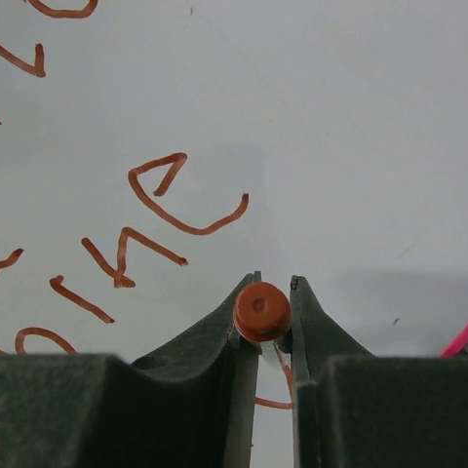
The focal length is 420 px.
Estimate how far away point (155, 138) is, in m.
0.174
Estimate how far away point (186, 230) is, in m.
0.181
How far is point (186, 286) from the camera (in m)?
0.184
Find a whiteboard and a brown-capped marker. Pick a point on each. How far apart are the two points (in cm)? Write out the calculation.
Whiteboard: at (423, 129), depth ≈ 19.1 cm
Brown-capped marker: at (262, 306), depth ≈ 10.1 cm
Difference in the image plane ≈ 9.2 cm
Depth difference = 19.1 − 10.1 = 9.0 cm
Straight-line distance = √(difference in the image plane² + depth difference²) = √(9.2² + 9.0²) = 12.9 cm
